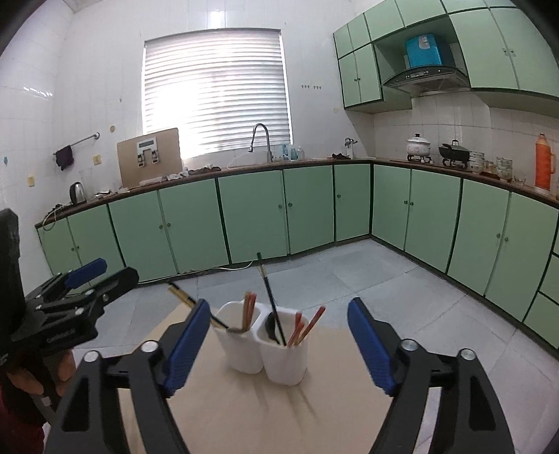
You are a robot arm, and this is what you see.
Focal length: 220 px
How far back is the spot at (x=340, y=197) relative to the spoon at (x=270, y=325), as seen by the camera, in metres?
Estimated 1.57 meters.
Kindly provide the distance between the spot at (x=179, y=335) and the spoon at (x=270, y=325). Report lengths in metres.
I get 0.25 meters.
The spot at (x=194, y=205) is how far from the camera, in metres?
Maybe 1.52 meters.
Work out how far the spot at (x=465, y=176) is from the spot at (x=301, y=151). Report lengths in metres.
Best guess: 1.57 meters.
